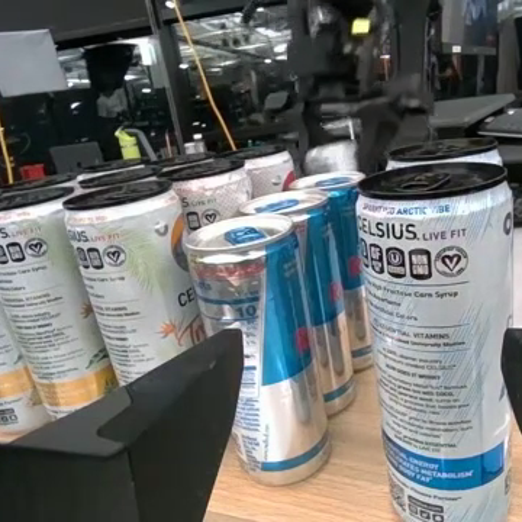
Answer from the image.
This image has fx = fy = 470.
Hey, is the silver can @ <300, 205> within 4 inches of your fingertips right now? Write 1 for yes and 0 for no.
0
